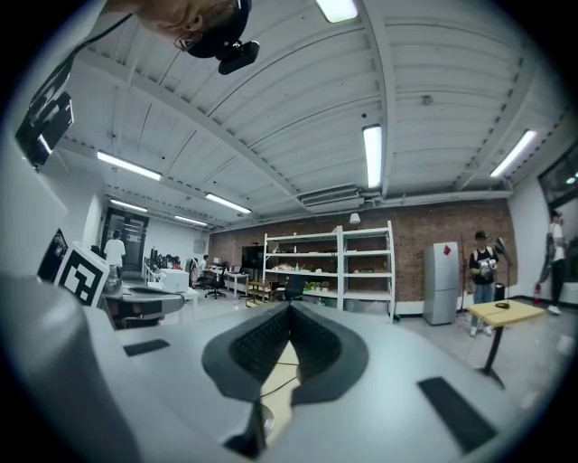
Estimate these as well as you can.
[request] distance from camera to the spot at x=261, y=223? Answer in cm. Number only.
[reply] 439.0
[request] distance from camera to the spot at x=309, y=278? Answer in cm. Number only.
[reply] 324.1
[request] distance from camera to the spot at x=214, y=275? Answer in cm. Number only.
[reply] 433.5
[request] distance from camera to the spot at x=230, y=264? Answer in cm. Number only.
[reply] 482.4
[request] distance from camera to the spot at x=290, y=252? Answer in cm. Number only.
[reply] 324.3
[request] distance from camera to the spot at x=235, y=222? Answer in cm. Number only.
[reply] 521.5
